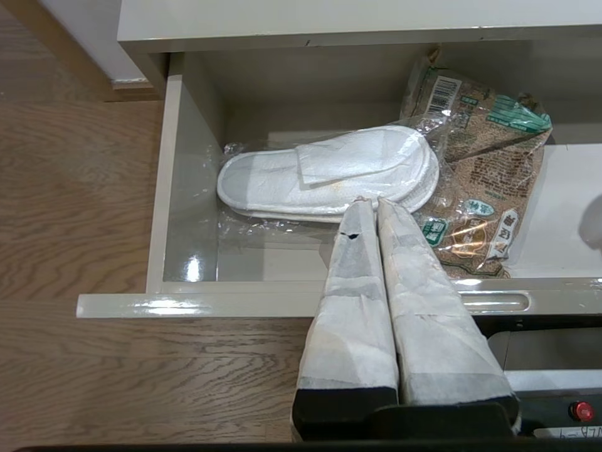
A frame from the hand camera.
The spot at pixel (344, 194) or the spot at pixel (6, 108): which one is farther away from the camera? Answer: the spot at pixel (6, 108)
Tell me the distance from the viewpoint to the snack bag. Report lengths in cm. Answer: approximately 48.4 cm
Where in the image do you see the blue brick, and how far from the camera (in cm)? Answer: This photo doesn't show any blue brick.
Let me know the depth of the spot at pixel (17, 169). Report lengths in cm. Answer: approximately 108.4 cm
